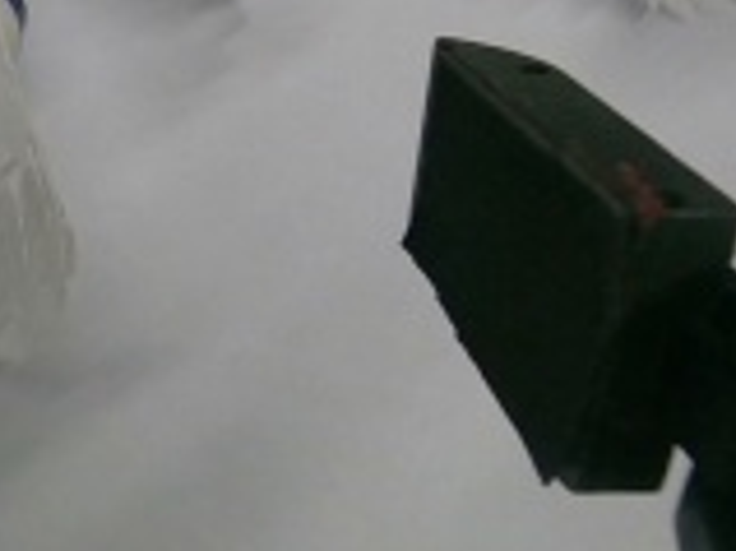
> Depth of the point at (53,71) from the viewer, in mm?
296
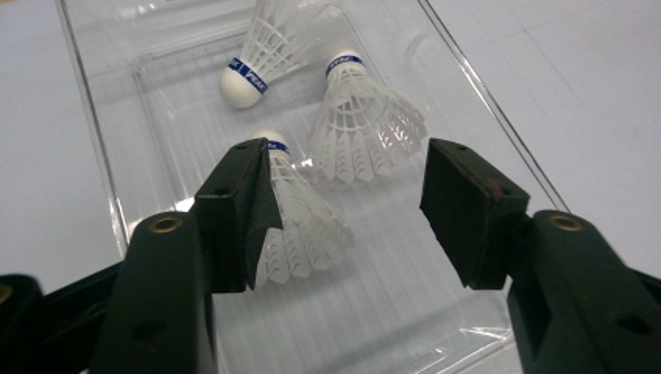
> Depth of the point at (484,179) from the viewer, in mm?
88
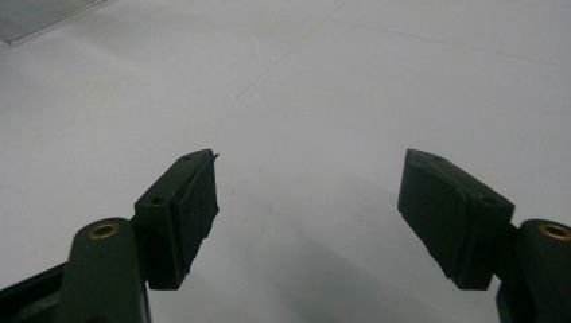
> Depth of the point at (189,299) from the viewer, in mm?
130
